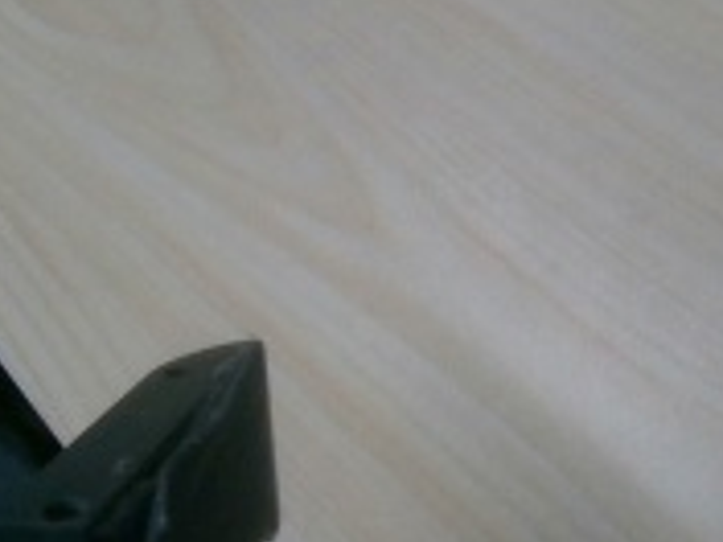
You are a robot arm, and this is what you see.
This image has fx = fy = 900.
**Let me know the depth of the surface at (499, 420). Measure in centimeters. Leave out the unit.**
14

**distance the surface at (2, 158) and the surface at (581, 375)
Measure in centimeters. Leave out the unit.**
13

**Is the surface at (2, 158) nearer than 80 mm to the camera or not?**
no

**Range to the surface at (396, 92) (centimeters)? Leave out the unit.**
18

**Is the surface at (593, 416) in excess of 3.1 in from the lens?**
yes

